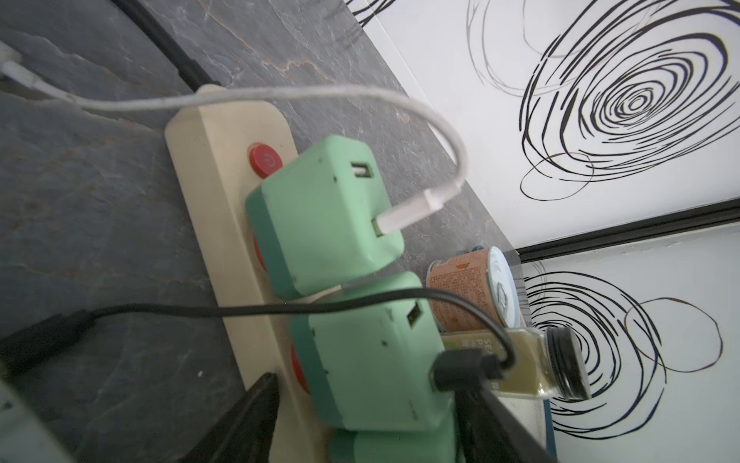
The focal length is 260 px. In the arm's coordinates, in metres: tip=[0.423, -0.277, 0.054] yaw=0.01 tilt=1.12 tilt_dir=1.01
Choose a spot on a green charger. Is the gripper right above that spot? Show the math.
Green charger: at (360, 360)
Going straight down, the gripper lands at: (367, 380)
Gap right in the picture ~ -0.019 m
Gap up in the picture ~ 0.007 m
Picture right, in the arm's axes = (cos(yaw), sin(yaw)) = (cos(0.01), sin(0.01)) = (1.000, 0.010)
Picture up, in the arm's axes = (-sin(yaw), cos(yaw)) = (-0.010, 1.000)
Move = gap right * picture right + gap up * picture up = -0.019 * (1.000, 0.010) + 0.007 * (-0.010, 1.000) = (-0.019, 0.007) m
Target = tip + move = (0.423, -0.277) + (-0.019, 0.007) = (0.404, -0.270) m
Distance to move = sqrt((-0.019)**2 + 0.007**2) = 0.02025 m
Lined up (within 0.02 m)? 0.02025 >= 0.02, so no
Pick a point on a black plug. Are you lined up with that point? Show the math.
Black plug: at (464, 368)
Going straight down, the gripper lands at: (367, 380)
Gap right in the picture ~ -0.002 m
Gap up in the picture ~ 0.006 m
Picture right, in the arm's axes = (cos(yaw), sin(yaw)) = (cos(0.01), sin(0.01)) = (1.000, 0.010)
Picture up, in the arm's axes = (-sin(yaw), cos(yaw)) = (-0.010, 1.000)
Move = gap right * picture right + gap up * picture up = -0.002 * (1.000, 0.010) + 0.006 * (-0.010, 1.000) = (-0.002, 0.006) m
Target = tip + move = (0.423, -0.277) + (-0.002, 0.006) = (0.421, -0.271) m
Distance to move = sqrt((-0.002)**2 + 0.006**2) = 0.006 m
Lined up (within 0.02 m)? 0.006 < 0.02, so yes
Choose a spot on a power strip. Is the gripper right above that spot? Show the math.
Power strip: at (216, 159)
Going straight down, the gripper lands at: (367, 380)
Gap right in the picture ~ -0.058 m
Gap up in the picture ~ 0.071 m
Picture right, in the arm's axes = (cos(yaw), sin(yaw)) = (cos(0.01), sin(0.01)) = (1.000, 0.010)
Picture up, in the arm's axes = (-sin(yaw), cos(yaw)) = (-0.010, 1.000)
Move = gap right * picture right + gap up * picture up = -0.058 * (1.000, 0.010) + 0.071 * (-0.010, 1.000) = (-0.059, 0.070) m
Target = tip + move = (0.423, -0.277) + (-0.059, 0.070) = (0.364, -0.207) m
Distance to move = sqrt((-0.059)**2 + 0.070**2) = 0.092 m
Lined up (within 0.02 m)? 0.092 >= 0.02, so no
